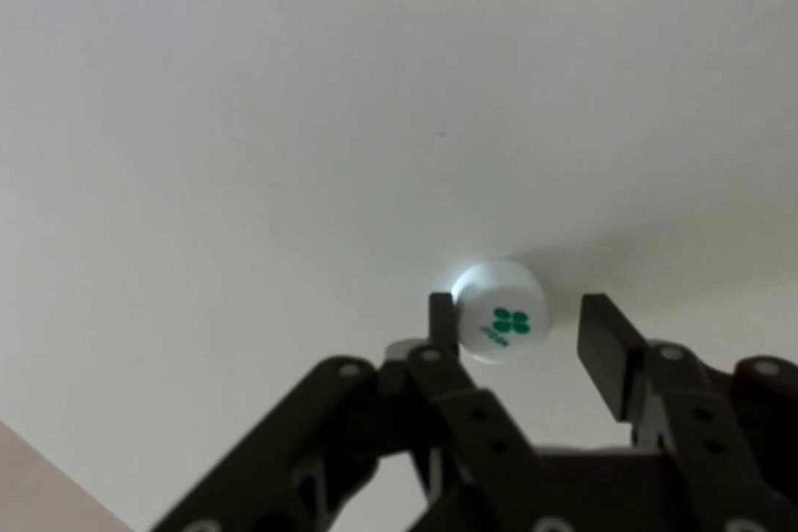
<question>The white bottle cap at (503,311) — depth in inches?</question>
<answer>6.5</answer>
